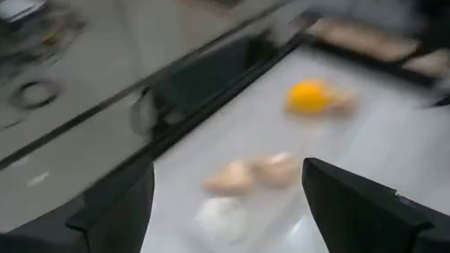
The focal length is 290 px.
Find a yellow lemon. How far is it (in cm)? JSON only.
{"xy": [309, 95], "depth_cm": 47.5}
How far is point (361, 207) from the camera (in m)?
0.07
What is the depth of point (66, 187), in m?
1.41
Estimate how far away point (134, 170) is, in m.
0.09
